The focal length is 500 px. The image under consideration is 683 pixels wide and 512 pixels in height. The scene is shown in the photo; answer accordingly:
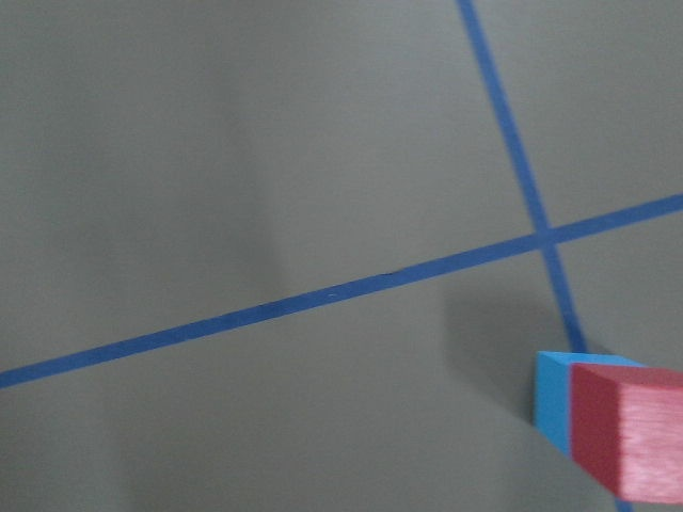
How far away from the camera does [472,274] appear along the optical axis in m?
0.31

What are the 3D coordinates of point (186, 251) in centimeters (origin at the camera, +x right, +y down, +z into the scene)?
(-9.6, -0.4, 30.7)

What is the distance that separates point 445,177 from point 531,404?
0.15 m

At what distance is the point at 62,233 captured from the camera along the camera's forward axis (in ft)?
1.01

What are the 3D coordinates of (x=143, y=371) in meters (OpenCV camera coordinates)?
(-0.121, 0.070, 0.304)

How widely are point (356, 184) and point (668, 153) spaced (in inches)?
7.66

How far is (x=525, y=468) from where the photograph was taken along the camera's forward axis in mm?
304

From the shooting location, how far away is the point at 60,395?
305mm

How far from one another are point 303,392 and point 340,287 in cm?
6.8

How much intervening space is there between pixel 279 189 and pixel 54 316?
159 millimetres

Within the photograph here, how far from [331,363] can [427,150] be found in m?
0.15

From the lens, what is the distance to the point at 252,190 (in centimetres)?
30.9

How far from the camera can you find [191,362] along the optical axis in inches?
11.95

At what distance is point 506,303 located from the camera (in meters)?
0.31

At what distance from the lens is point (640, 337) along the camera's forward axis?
302 mm

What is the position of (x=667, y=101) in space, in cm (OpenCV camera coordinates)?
(20.4, -9.8, 30.8)

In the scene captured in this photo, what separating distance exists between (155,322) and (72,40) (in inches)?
7.42

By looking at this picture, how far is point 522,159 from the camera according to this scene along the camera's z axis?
310mm
